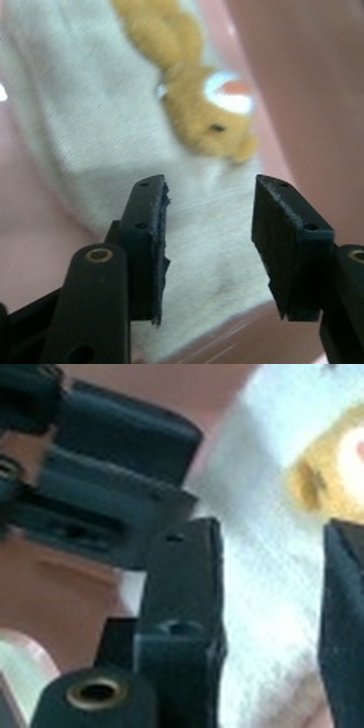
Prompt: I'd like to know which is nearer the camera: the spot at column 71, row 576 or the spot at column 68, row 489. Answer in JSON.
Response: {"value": "spot at column 68, row 489"}

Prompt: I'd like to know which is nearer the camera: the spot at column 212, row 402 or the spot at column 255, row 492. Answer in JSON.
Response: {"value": "spot at column 255, row 492"}

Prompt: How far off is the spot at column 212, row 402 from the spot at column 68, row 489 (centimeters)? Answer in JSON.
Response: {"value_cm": 13.6}

